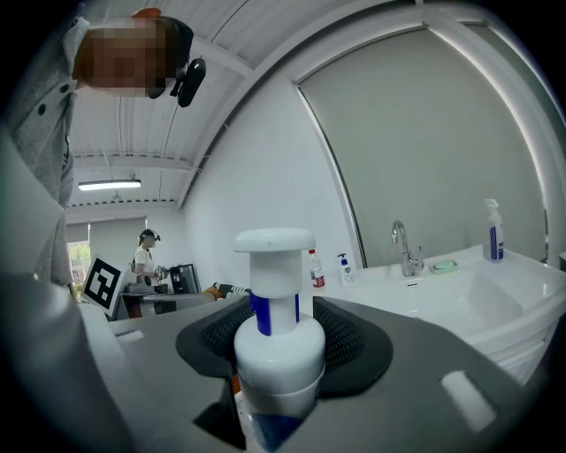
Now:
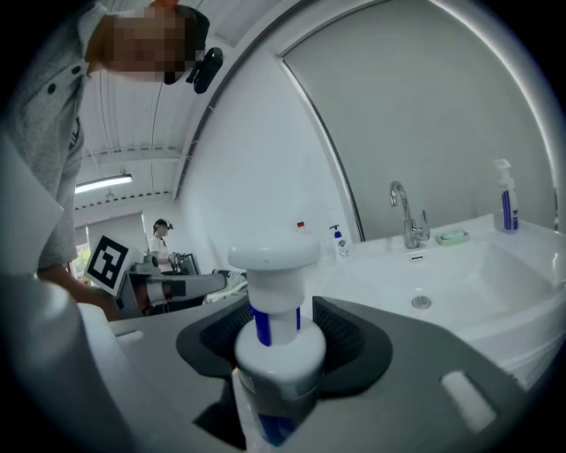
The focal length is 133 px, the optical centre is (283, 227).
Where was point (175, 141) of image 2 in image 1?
[187, 153]
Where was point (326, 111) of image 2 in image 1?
[337, 143]
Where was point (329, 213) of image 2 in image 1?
[336, 241]
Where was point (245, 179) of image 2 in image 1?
[257, 200]
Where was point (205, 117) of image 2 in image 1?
[219, 133]
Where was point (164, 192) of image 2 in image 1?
[169, 200]
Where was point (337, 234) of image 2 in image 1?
[343, 262]
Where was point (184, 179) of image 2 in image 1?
[191, 189]
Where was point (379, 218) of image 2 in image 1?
[380, 245]
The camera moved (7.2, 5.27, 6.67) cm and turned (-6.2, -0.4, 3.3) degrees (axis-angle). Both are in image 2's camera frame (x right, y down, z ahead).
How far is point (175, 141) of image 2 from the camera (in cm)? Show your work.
Same point in image 1: (187, 153)
Lens distortion: too large to triangulate
Depth by eye ≈ 153.1 cm
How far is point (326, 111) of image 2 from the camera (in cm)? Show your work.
Same point in image 1: (337, 143)
Lens distortion: too large to triangulate
Depth by eye ≈ 66.5 cm
